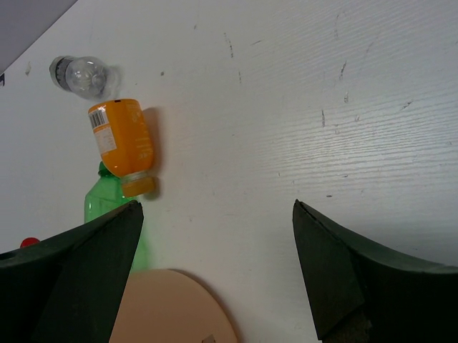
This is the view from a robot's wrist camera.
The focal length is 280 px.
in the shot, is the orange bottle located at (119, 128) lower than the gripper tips No.
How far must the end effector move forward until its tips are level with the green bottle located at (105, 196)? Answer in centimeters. About 13.8 centimeters, forward only.
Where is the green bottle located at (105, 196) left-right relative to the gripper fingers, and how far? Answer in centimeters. About 16.5 centimeters to the left, I think.
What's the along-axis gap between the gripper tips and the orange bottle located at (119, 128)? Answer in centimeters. Approx. 17.1 centimeters.
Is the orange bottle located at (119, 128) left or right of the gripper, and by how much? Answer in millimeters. About 125 millimeters to the left, I think.
